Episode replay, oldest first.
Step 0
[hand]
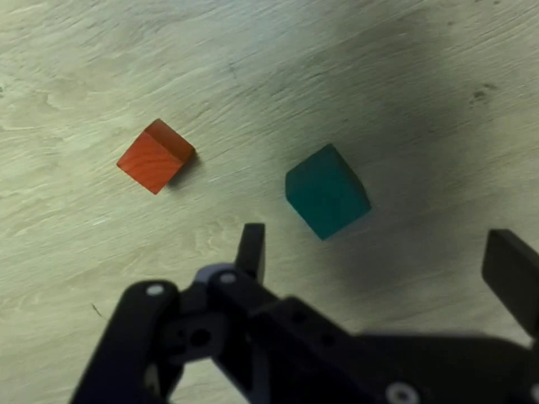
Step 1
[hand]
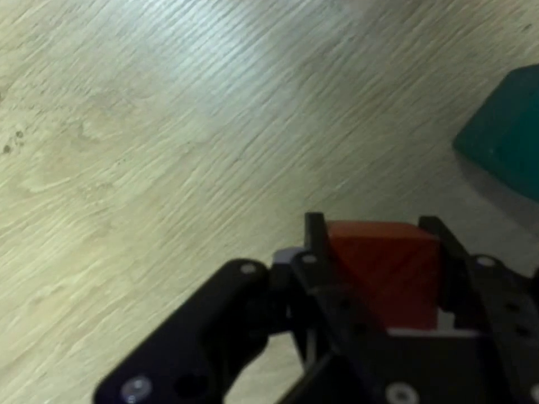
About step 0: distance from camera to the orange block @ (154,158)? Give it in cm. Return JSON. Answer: {"answer_cm": 32.8}
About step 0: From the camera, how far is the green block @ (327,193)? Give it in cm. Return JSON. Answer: {"answer_cm": 31.7}
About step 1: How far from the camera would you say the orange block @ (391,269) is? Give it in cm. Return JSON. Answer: {"answer_cm": 13.9}
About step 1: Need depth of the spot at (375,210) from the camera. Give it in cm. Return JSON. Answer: {"answer_cm": 23.3}
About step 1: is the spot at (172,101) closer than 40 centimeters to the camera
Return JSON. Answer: {"answer": true}
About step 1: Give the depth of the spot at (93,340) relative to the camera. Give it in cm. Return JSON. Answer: {"answer_cm": 26.3}
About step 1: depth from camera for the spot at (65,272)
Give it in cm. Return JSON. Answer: {"answer_cm": 25.4}
